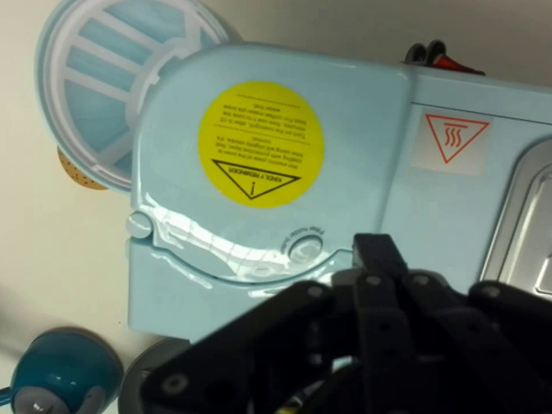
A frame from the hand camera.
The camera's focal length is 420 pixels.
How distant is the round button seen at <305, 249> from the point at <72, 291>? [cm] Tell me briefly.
It comes to 39.8 centimetres.
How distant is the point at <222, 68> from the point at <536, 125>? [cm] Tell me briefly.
It comes to 15.6 centimetres.
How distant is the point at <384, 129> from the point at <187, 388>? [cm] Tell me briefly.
It comes to 15.7 centimetres.
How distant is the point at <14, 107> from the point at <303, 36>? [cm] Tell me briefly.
It comes to 30.7 centimetres.
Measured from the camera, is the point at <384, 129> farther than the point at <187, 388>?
yes
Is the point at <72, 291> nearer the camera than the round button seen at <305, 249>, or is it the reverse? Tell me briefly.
The round button seen at <305, 249>, by the look of it.
